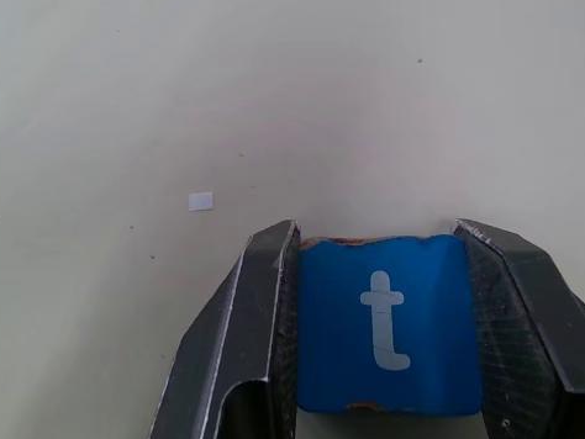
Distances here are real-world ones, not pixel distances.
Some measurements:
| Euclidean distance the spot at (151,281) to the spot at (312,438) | 0.05m |
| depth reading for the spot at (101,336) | 0.10m |
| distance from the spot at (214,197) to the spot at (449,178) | 0.06m |
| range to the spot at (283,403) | 0.07m |
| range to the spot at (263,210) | 0.11m |
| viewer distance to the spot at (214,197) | 0.11m |
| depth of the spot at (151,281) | 0.10m |
